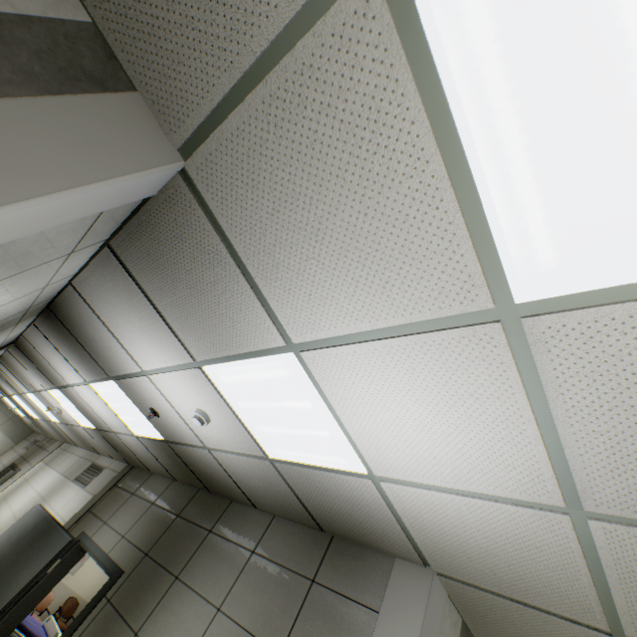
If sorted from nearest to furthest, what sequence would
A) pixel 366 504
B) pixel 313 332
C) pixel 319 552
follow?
pixel 313 332, pixel 366 504, pixel 319 552

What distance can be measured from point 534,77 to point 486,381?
0.93 metres

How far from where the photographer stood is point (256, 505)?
3.52m

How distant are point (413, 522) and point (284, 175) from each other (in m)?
2.14

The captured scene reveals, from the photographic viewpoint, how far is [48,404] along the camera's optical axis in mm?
7215

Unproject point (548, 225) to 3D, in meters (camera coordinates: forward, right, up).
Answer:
(0.84, 0.61, 0.25)

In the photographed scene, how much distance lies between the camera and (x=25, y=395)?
8.40 m

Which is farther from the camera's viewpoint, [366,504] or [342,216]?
[366,504]

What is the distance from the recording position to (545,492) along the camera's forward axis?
1.35 metres

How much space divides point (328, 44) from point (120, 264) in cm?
183

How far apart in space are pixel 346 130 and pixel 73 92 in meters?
0.98

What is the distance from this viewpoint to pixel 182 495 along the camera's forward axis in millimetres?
4551

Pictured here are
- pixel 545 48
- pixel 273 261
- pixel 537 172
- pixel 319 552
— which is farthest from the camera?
pixel 319 552

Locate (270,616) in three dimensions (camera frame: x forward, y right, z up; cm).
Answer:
(256, -39, -239)

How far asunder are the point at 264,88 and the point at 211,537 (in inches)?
167

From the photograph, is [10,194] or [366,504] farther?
[366,504]

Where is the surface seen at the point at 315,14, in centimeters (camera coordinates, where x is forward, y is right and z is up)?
(85, -1, 81)

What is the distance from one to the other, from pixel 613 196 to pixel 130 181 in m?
1.49

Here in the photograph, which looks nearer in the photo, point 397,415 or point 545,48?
point 545,48

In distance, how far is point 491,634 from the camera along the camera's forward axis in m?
2.37

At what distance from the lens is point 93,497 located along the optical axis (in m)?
5.80

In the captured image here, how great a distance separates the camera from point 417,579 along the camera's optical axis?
2.26 m

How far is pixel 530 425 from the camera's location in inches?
47.5
